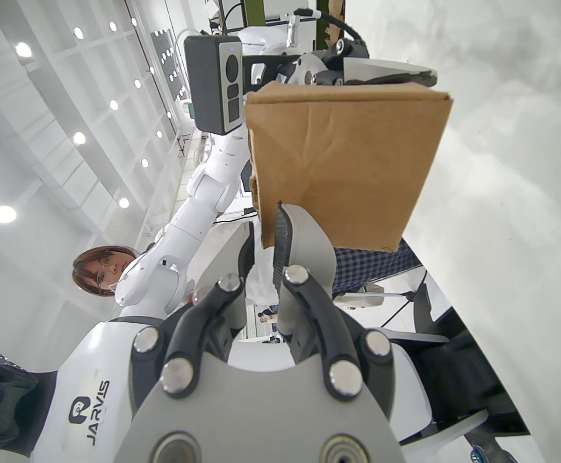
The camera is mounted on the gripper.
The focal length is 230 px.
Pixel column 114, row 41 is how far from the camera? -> 453.9cm
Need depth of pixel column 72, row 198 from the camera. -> 355.6cm
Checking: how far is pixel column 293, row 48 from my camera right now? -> 21.9cm
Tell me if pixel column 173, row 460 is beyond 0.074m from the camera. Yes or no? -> no
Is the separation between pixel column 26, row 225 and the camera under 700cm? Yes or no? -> yes
